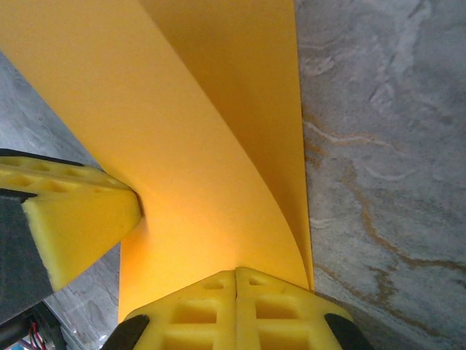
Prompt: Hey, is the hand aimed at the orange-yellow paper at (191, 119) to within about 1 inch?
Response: No

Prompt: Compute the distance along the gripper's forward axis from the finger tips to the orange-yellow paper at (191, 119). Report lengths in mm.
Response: Around 15 millimeters

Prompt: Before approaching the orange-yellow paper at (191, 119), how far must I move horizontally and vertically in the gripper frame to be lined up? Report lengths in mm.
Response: 14 millimeters left, 51 millimeters up

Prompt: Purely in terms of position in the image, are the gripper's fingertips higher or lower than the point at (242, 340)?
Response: Higher

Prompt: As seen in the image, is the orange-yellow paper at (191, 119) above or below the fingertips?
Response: Above

